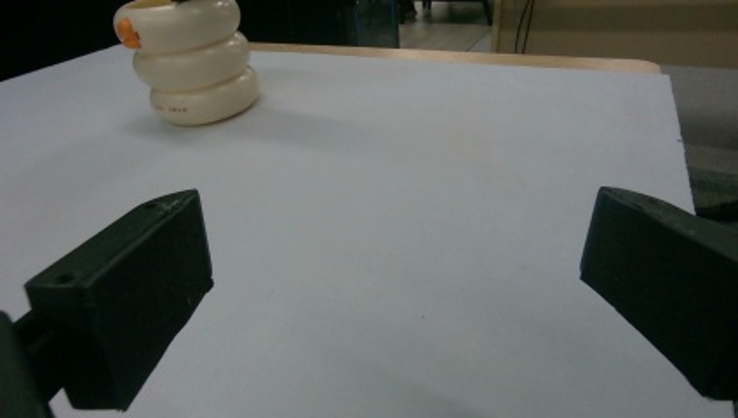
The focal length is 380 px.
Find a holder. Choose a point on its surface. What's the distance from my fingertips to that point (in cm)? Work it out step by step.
Where the fingertips would meet: at (398, 230), depth ≈ 11.2 cm
Holder: at (190, 67), depth ≈ 31.5 cm
Forward = object depth - fingertip depth = 31.5 - 11.2 = 20.3 cm
Right of the fingertips ≈ -15.8 cm
Down from the fingertips ≈ -12.5 cm
Distance = √(forward² + right² + down²) = √(20.3² + (-15.8)² + (-12.5)²) = 28.6 cm
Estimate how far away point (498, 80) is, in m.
0.360
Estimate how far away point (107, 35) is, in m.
1.223
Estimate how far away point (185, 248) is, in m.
0.080
